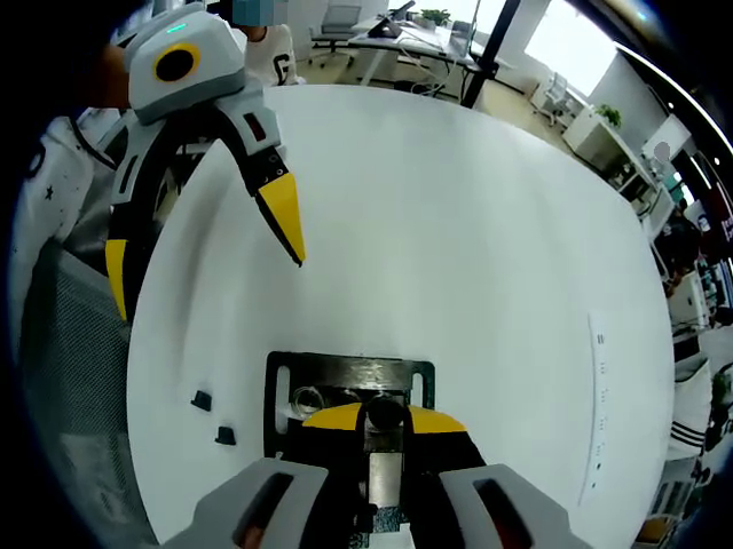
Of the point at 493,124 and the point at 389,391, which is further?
the point at 493,124

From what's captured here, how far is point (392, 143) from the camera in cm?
30.3

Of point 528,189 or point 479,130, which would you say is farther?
point 479,130

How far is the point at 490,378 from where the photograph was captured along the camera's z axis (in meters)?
0.205

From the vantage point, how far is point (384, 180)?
0.891 feet

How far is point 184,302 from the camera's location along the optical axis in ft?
0.612

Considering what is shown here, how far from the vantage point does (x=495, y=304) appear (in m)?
0.233

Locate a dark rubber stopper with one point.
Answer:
[384,413]

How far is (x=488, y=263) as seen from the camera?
0.250 m

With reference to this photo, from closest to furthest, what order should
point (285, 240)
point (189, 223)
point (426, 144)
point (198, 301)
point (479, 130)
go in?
point (285, 240), point (198, 301), point (189, 223), point (426, 144), point (479, 130)

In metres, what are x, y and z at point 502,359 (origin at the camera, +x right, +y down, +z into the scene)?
(0.125, 0.071, 0.213)

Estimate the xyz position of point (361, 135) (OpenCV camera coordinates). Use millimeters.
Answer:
(-22, -222, 301)

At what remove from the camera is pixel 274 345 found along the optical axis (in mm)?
189

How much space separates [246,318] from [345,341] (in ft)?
0.298

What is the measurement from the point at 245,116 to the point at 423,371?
227 mm

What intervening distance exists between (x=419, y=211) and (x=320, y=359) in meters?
0.193

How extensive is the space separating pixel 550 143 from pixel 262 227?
3132 mm

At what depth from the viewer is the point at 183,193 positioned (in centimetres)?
22.9
